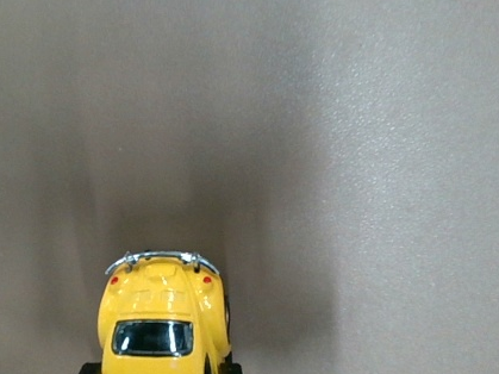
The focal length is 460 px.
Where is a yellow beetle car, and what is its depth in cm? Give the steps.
Pixel: (163, 312)
Endpoints: (101, 372), (217, 372)
Span in the image = 217 − 101 = 116 px
Physical span ≈ 3.6 cm
Distance = focal length × physical span ÷ span in the image = 460 × 3.6 ÷ 116 = 14.3 cm
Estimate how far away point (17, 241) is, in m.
0.175
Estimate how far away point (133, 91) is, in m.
0.159
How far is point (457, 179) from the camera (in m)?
0.149
